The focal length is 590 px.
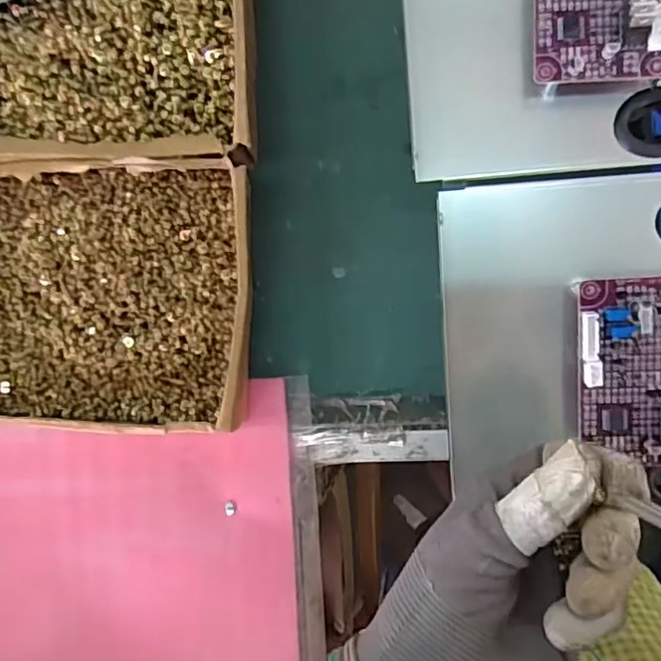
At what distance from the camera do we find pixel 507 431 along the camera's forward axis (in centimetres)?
37.2

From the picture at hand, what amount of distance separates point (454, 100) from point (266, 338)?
203 millimetres

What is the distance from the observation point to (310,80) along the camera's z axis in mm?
414

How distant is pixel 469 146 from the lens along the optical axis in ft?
0.998

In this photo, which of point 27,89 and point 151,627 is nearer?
point 27,89

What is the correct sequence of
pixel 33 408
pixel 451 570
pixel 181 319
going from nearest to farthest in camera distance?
pixel 451 570 < pixel 181 319 < pixel 33 408

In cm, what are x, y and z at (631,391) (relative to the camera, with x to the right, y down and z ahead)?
(14.6, 3.0, 28.1)

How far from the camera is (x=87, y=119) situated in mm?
398

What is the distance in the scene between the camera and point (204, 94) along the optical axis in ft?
1.279

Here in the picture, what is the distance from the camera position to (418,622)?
0.216m

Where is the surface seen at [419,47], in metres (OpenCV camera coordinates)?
(0.046, -0.145, 0.299)

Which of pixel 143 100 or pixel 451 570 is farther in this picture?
pixel 143 100

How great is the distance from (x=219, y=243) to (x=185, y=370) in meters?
0.088

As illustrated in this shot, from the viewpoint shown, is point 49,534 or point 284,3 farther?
point 49,534

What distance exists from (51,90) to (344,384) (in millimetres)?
279

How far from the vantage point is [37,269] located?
41.3cm

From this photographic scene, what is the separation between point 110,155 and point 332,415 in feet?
0.742

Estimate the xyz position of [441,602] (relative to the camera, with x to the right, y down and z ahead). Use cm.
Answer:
(4.0, 9.7, 21.2)

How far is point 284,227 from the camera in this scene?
41.8 cm

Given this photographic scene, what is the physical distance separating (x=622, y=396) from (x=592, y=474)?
3.76 inches

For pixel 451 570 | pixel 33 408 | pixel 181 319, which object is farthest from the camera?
pixel 33 408

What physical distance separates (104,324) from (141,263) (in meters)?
0.047

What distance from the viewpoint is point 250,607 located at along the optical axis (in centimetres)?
42.5
